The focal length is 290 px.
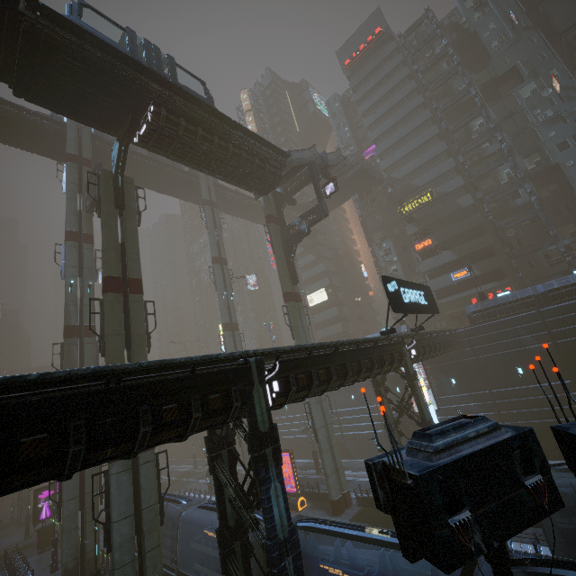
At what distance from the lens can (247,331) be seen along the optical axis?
7356cm

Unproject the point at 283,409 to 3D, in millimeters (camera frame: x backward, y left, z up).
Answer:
(-44781, 770, -18962)

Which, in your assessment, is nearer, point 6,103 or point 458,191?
point 6,103

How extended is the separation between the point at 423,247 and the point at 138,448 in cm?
4260

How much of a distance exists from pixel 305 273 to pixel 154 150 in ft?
134

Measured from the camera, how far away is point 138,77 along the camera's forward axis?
1703 centimetres

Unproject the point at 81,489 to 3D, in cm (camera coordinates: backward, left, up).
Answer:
(-2070, 1485, -1446)

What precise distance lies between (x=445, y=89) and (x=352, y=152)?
15.9 m

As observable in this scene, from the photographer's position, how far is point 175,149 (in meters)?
20.5

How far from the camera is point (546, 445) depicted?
24344 millimetres

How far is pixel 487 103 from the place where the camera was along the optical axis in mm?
42094

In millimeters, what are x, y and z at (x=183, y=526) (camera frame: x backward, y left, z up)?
(-17766, 6468, -14740)

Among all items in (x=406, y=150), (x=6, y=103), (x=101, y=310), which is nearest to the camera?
(x=101, y=310)

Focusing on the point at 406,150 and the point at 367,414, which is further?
the point at 406,150

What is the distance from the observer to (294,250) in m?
29.7

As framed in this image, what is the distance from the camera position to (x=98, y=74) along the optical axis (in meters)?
16.0

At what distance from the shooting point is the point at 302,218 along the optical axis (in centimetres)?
2934

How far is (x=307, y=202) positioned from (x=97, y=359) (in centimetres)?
3923

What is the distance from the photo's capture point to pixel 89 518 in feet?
67.4

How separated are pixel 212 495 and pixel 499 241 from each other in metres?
48.5

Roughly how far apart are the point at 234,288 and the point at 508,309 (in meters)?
62.7

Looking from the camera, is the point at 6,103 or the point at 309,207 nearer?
the point at 6,103

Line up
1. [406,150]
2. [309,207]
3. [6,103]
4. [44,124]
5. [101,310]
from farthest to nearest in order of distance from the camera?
1. [309,207]
2. [406,150]
3. [44,124]
4. [6,103]
5. [101,310]
